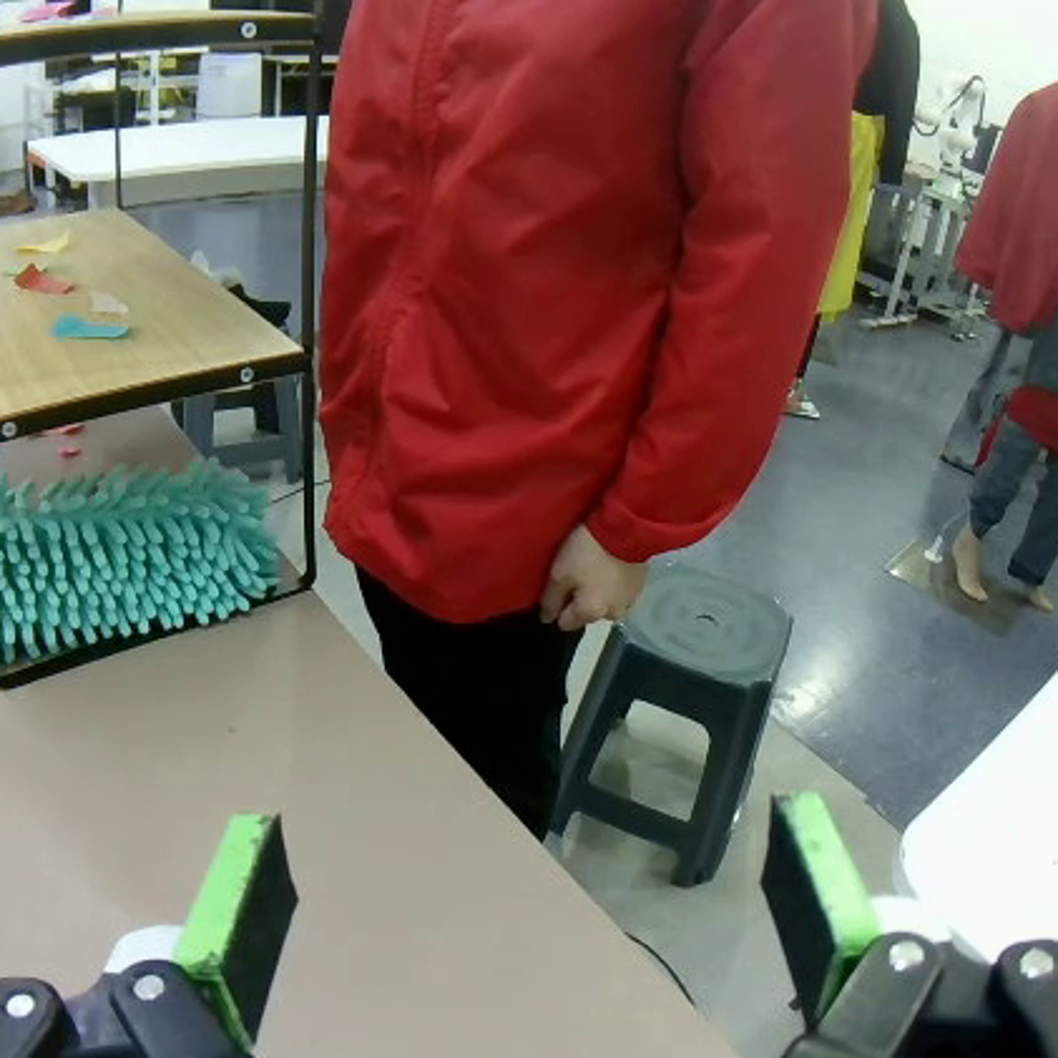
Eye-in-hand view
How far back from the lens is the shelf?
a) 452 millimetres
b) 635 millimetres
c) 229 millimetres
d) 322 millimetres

a) 452 millimetres

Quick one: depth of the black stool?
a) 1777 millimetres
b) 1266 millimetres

b) 1266 millimetres

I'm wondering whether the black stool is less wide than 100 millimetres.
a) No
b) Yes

a) No

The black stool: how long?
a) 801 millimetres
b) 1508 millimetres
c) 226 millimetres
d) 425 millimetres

d) 425 millimetres

